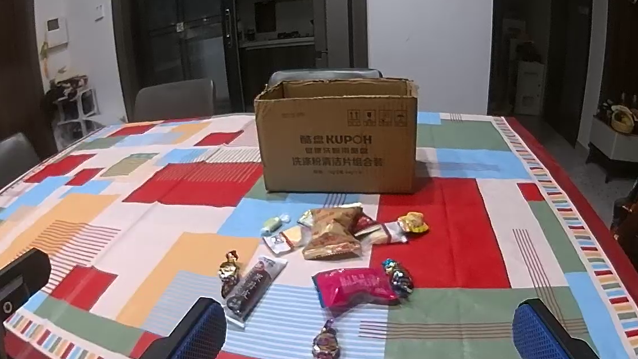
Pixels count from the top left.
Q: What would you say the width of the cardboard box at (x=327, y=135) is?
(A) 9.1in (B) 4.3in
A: A
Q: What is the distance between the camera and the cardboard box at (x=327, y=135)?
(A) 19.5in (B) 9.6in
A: A
